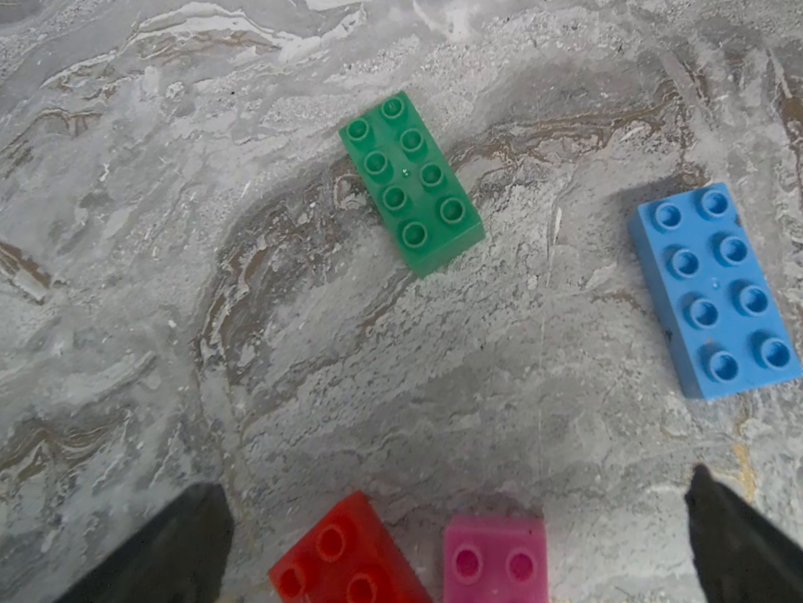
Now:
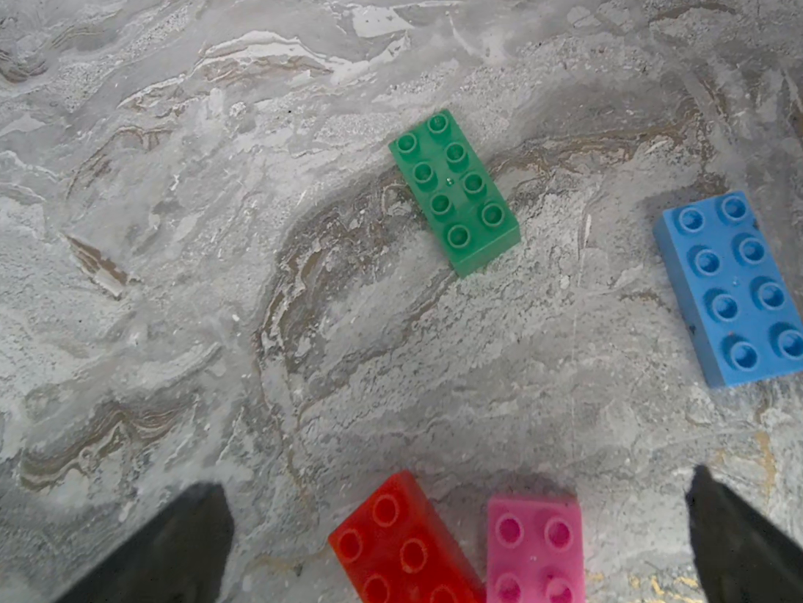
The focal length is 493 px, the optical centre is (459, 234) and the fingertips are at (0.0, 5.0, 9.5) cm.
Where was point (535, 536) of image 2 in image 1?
[496, 568]
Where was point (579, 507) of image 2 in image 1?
[545, 530]
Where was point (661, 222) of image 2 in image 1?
[636, 218]
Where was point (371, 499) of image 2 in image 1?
[317, 529]
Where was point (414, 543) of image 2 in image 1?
[362, 579]
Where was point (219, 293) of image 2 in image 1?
[154, 296]
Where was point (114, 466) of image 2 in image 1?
[35, 491]
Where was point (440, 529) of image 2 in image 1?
[393, 559]
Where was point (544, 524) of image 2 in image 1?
[505, 556]
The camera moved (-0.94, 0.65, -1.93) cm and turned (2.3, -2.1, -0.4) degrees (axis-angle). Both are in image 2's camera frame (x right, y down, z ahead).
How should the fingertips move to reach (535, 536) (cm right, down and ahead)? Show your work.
Same point in image 1: (496, 568)
Lens distortion: small
With the camera's turn undone = (496, 568) rotated by (-2.3, 2.1, 0.4) degrees = (513, 599)
Disparity in y = 599 − 536 = 63 px
Pixels from centre = 599 − 234 = 365 px
Depth = (focal length × move down − pixels from centre × move ahead) / disparity = (493 × 0.65 − 365 × (-1.93)) / 63 = (320.45 − (-704.45)) / 63 = 1024.9 / 63 = 16.3 cm
Right of the camera ≈ 2.5 cm
Down from the camera ≈ 9.4 cm
Offset = (right, down, depth) − fingertips = (2.5, 9.4, 16.3) − (0.0, 5.0, 9.5) = (2.5, 4.4, 6.8) cm
If I closed now, would that point be between the fingertips? no
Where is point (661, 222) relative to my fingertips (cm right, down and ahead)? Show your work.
Same point in image 1: (636, 218)
Lens distortion: small
With the camera's turn undone = (636, 218) rotated by (-2.3, 2.1, 0.4) degrees = (657, 239)
Disparity in y = 239 − 222 = 17 px
Pixels from centre = 239 − 234 = 5 px
Depth = (focal length × move down − pixels from centre × move ahead) / disparity = (493 × 0.65 − 5 × (-1.93)) / 17 = (320.45 − (-9.65)) / 17 = 330.1 / 17 = 19.4 cm
Right of the camera = (x − centre x) × depth / focal length = (661 − 459) × 19.4 / 493 = 7.9 cm
Down from the camera = (y − centre y) × depth / focal length = (222 − 234) × 19.4 / 493 = -0.5 cm
Offset = (right, down, depth) − fingertips = (7.9, -0.5, 19.4) − (0.0, 5.0, 9.5) = (7.9, -5.5, 9.9) cm
If I closed now, would that point be between the fingertips? no
